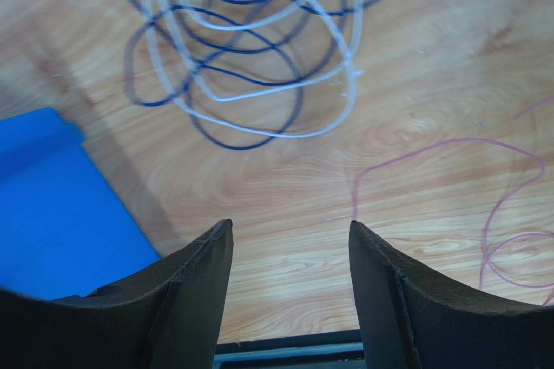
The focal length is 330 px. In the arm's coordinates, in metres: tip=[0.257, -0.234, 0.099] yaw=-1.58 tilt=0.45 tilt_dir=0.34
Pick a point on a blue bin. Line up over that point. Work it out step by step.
Blue bin: pixel (54, 241)
Spot straight below the gripper: (313, 160)
Offset right in the picture ≈ -0.157 m
Offset up in the picture ≈ -0.041 m
Picture right, in the arm's axes = (cos(yaw), sin(yaw)) = (cos(-1.58), sin(-1.58)) = (-0.009, -1.000)
Picture up, in the arm's axes = (-sin(yaw), cos(yaw)) = (1.000, -0.009)
Move = offset right × picture right + offset up × picture up = -0.157 × (-0.009, -1.000) + (-0.041) × (1.000, -0.009) = (-0.040, 0.157) m
Goal = tip + move = (0.257, -0.234) + (-0.040, 0.157) = (0.217, -0.077) m
Distance to move = √((-0.040)² + 0.157²) = 0.162 m
Already lined up (within 0.02 m)? 0.162 ≥ 0.02, so no
